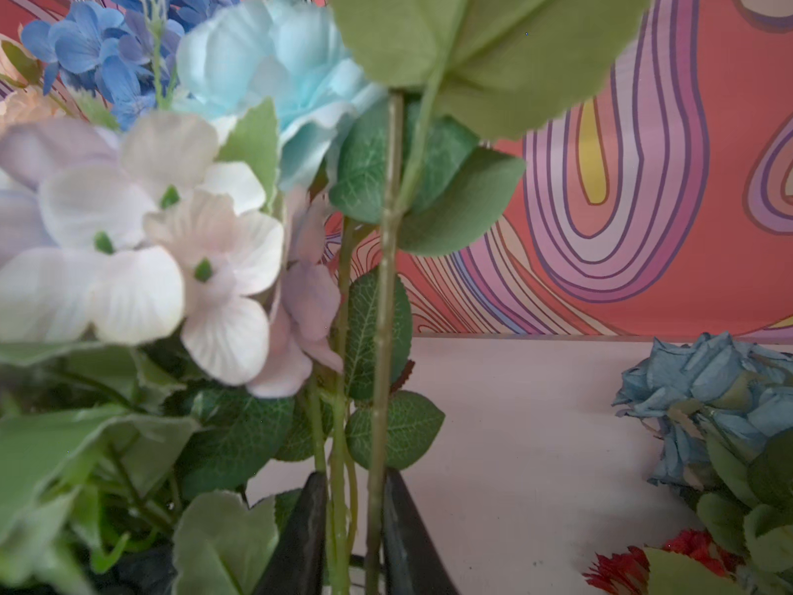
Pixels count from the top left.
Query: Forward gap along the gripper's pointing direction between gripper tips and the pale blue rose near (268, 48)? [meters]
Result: 0.050
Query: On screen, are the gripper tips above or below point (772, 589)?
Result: Above
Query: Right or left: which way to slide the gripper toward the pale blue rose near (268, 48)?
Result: left
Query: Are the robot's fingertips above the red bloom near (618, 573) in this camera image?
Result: Yes
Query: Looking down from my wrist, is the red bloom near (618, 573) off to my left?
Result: No
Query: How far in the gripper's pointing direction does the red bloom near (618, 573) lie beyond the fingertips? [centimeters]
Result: 6.9
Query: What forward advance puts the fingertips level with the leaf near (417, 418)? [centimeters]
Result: 3.2
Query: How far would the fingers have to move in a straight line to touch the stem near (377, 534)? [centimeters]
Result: 1.3
